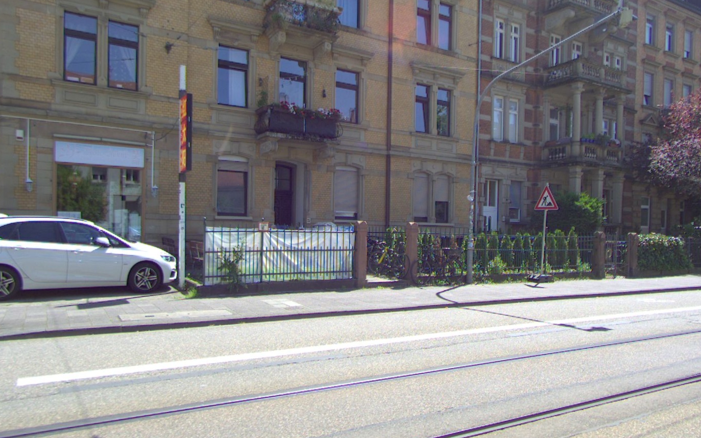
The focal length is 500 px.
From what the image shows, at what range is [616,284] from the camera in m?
15.0

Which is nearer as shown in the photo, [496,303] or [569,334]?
[569,334]

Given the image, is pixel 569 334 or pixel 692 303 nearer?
pixel 569 334

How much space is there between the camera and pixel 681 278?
17.2m

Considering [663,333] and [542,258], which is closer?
[663,333]

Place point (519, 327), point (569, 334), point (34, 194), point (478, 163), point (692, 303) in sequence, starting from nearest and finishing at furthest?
1. point (569, 334)
2. point (519, 327)
3. point (692, 303)
4. point (34, 194)
5. point (478, 163)

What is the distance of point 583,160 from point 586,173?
4.19 feet

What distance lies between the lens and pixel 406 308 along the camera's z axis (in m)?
9.99

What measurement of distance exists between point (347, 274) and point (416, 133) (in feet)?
33.8

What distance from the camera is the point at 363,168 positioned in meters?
20.1

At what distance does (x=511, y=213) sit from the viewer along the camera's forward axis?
25.6 metres

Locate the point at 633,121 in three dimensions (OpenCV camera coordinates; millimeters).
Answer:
(16559, -5480, 30270)

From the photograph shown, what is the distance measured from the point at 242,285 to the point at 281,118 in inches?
301

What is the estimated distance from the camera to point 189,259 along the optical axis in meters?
14.3

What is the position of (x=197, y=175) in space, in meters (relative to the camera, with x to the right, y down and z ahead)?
(-5.11, -1.39, 16.65)

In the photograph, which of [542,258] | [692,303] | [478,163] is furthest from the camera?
[478,163]

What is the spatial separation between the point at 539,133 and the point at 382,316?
19.7 meters

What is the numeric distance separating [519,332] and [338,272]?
5991 mm

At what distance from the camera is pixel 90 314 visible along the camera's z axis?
788 cm

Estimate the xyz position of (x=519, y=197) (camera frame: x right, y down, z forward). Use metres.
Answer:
(8.28, -0.99, 25.08)

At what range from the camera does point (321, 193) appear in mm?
19140

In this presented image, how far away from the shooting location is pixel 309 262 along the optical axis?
479 inches

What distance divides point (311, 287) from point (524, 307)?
15.7 ft
